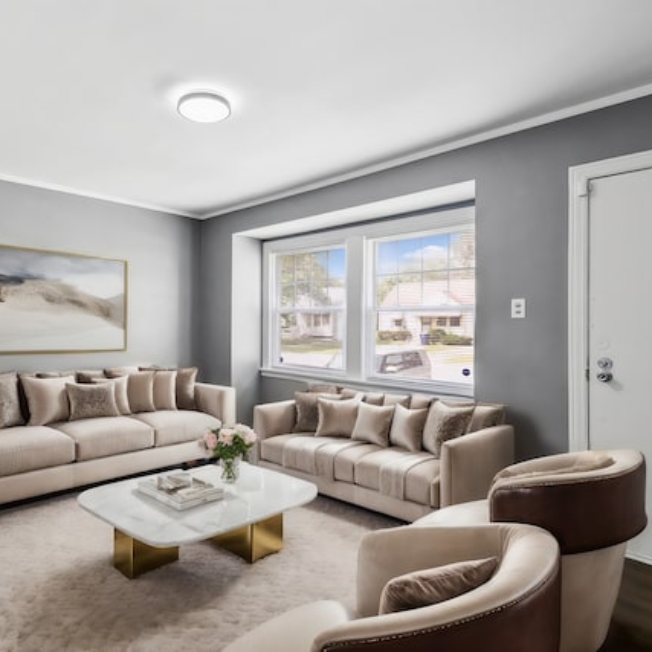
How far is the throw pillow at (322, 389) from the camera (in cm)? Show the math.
Edge pixels: (309, 386), (339, 389)
True size ≈ 27.3 cm
Size in the image = √((339 - 309)² + (389 - 386)²) = 30 px
Focal length ≈ 510 px
Distance from the camera = focal length · true size / size in the image = 510 · 27.3 / 30 = 464.1 cm
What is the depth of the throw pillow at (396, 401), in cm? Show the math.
Edge pixels: (383, 398), (410, 402)
True size ≈ 20.8 cm
Size in the image = √((410 - 383)² + (402 - 398)²) = 27 px
Distance from the camera = focal length · true size / size in the image = 510 · 20.8 / 27 = 392.9 cm
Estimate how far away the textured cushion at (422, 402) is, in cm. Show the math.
Edge pixels: (407, 399), (435, 401)
True size ≈ 20.8 cm
Size in the image = √((435 - 407)² + (401 - 399)²) = 28 px
Distance from the camera = focal length · true size / size in the image = 510 · 20.8 / 28 = 378.9 cm
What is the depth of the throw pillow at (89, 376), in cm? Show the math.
Edge pixels: (75, 378), (107, 378)
True size ≈ 28.7 cm
Size in the image = 107 - 75 = 32 px
Distance from the camera = focal length · true size / size in the image = 510 · 28.7 / 32 = 457.4 cm
